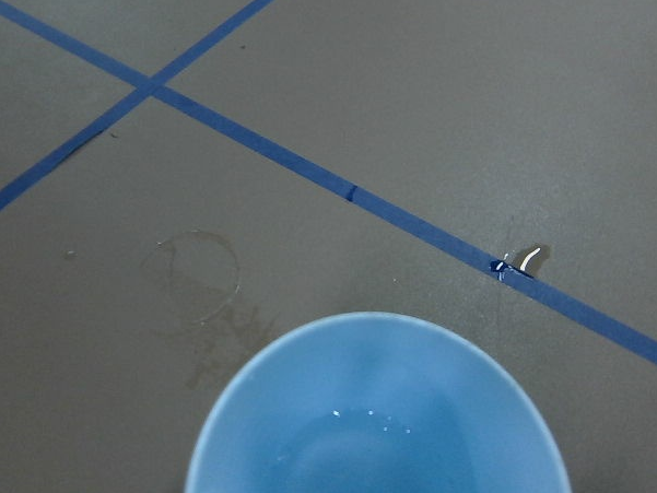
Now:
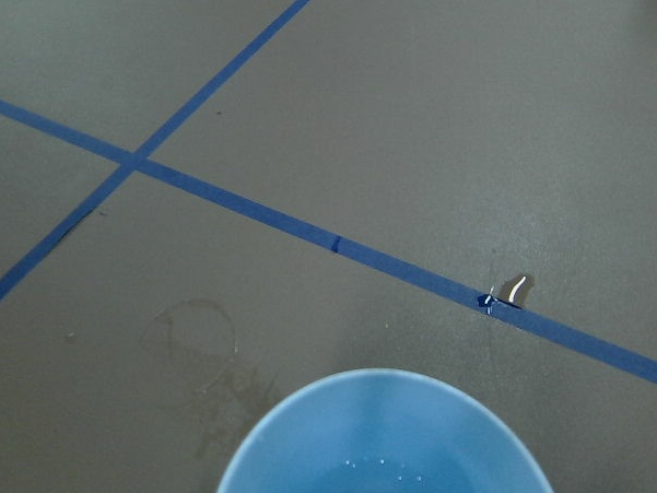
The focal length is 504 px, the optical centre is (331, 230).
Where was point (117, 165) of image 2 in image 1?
[133, 88]
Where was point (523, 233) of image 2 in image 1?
[543, 203]
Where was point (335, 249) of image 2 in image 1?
[349, 198]
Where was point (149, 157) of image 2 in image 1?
[166, 84]
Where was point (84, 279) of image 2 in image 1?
[89, 198]
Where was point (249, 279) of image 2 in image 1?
[259, 217]
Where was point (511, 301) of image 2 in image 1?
[523, 269]
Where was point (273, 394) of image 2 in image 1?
[273, 333]
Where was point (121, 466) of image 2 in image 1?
[112, 386]
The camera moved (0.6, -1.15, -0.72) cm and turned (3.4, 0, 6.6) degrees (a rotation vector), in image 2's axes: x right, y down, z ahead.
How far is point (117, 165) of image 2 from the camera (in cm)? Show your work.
Same point in image 1: (133, 88)
Lens distortion: small
Corrected for the turn = (133, 88) rotated by (-3.4, 0, -6.6) degrees = (123, 143)
Parallax in y = 143 - 165 = -22 px
Pixels from centre = 143 - 230 = -87 px
Depth = (focal length * move down - pixels from centre * move ahead) / parallax = (504 * (-1.15) - (-87) * (-0.72)) / (-22) = (-579.6 - 62.64) / (-22) = -642.24 / (-22) = 29.2 cm
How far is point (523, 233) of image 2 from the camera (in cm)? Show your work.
Same point in image 1: (543, 203)
Lens distortion: small
Corrected for the turn = (543, 203) rotated by (-3.4, 0, -6.6) degrees = (540, 209)
Parallax in y = 209 - 233 = -24 px
Pixels from centre = 209 - 230 = -21 px
Depth = (focal length * move down - pixels from centre * move ahead) / parallax = (504 * (-1.15) - (-21) * (-0.72)) / (-24) = (-579.6 - 15.12) / (-24) = -594.72 / (-24) = 24.8 cm
